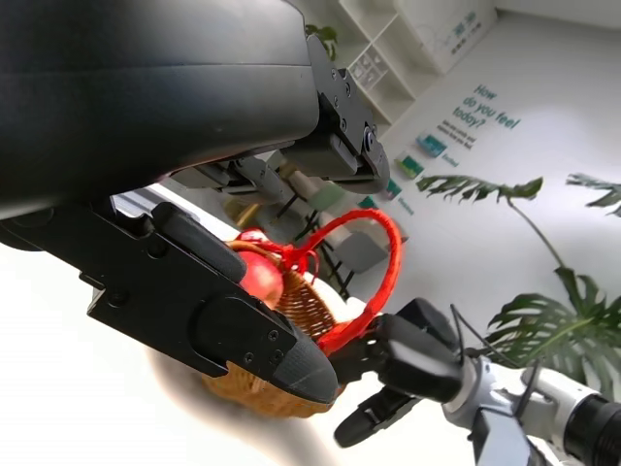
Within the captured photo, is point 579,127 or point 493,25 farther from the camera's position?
point 493,25

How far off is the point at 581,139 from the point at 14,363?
3.246 metres

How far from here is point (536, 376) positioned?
14.01 inches

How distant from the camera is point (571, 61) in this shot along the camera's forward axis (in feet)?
9.656

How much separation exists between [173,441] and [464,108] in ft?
12.261

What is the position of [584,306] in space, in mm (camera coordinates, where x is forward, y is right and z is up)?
(1353, 955, -261)

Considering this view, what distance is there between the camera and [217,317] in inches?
3.93

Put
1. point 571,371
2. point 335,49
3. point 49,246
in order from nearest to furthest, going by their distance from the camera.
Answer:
point 49,246 → point 571,371 → point 335,49

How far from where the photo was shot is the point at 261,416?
387 mm

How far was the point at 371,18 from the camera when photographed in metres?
3.586

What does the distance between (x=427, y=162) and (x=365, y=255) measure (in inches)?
44.62

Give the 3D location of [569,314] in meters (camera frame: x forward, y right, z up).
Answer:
(1.380, 0.918, -0.294)

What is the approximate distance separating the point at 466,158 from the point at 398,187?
0.656 metres

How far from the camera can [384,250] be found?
3004 millimetres

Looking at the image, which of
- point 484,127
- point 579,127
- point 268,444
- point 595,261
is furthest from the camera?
point 484,127

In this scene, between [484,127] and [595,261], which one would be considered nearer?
[595,261]

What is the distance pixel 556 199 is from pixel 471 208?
592 millimetres

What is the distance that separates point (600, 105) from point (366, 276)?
2.138 meters

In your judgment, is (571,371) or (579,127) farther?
(579,127)

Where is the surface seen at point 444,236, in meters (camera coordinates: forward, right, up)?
(3.073, 1.032, -0.027)

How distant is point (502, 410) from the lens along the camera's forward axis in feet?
1.055

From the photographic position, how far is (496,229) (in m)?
2.806

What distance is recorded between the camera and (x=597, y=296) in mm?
1366
